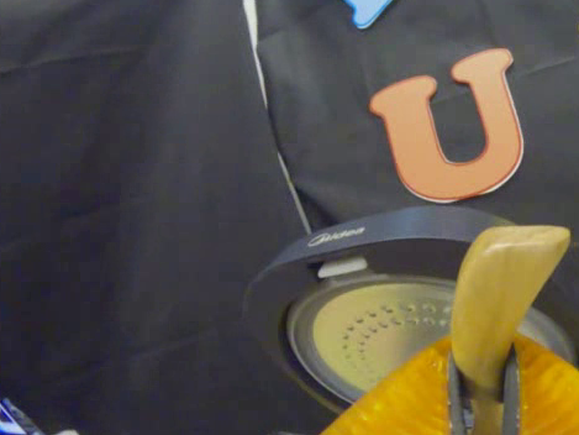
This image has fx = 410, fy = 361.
[INFO] pixel <420, 397> z-depth (mm): 96
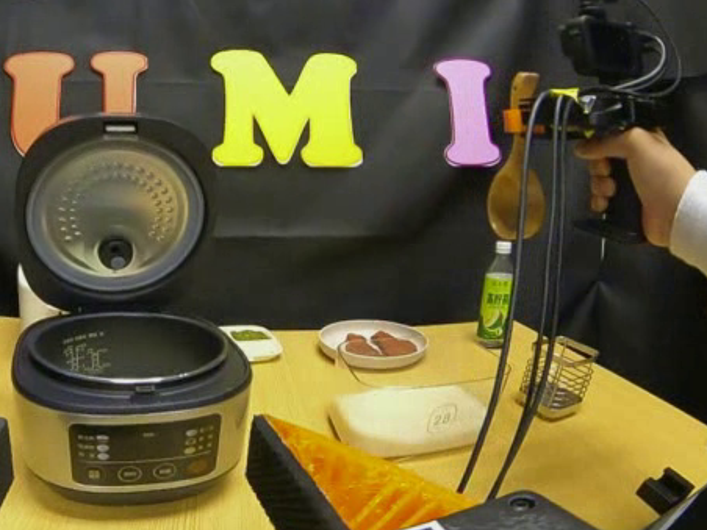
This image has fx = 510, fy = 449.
[INFO] the white container at <407, 418> z-depth (mm): 531
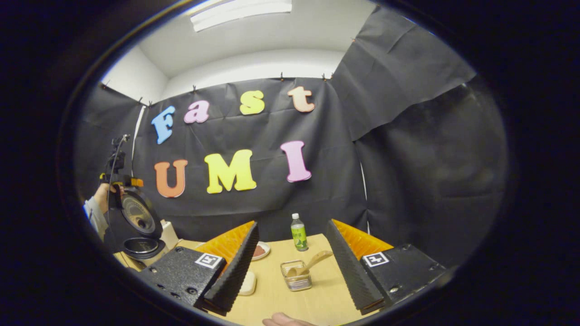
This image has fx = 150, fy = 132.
[INFO] the green bottle at <297, 233> z-depth (mm): 572
